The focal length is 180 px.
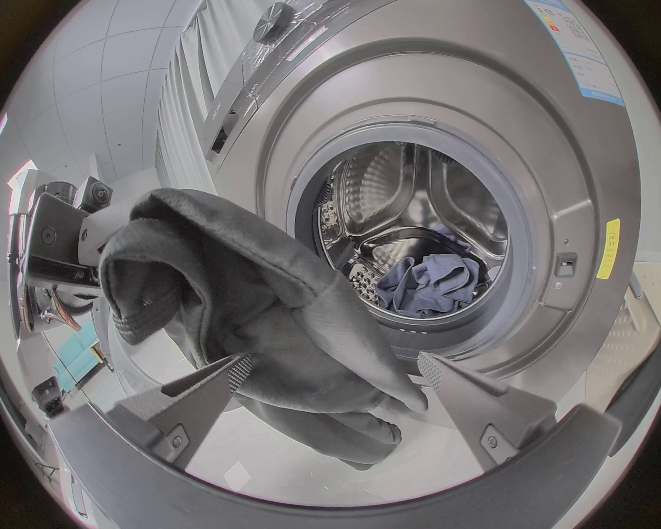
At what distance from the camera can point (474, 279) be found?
1.072 feet

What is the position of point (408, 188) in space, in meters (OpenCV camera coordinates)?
(0.184, -0.178, 0.385)

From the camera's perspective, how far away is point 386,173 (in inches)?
16.30

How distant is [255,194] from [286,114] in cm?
14.1

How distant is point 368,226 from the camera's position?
526 millimetres

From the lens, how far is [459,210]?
0.35 metres

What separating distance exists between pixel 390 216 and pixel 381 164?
5.49 inches

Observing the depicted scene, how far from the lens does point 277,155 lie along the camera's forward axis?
8.61 inches

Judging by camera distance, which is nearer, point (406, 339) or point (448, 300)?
point (406, 339)

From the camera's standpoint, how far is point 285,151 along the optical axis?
0.21 m

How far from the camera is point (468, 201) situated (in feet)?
1.10

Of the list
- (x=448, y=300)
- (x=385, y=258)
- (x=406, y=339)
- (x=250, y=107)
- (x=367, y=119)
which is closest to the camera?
(x=367, y=119)

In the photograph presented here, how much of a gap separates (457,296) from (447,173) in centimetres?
27.1

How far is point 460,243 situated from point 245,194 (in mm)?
489

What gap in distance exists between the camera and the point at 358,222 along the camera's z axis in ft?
1.79

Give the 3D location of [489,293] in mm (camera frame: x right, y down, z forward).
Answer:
(219, 41, 195)

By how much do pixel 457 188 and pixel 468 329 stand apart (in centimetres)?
30.6

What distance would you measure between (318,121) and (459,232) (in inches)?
15.43

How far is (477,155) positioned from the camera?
0.10 meters

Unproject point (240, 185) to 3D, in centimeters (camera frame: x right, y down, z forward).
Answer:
(-16.3, -14.3, 28.7)

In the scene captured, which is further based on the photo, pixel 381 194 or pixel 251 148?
pixel 381 194

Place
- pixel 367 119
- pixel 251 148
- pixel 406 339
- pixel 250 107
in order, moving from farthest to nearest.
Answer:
pixel 406 339 → pixel 251 148 → pixel 250 107 → pixel 367 119

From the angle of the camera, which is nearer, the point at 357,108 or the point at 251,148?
the point at 357,108
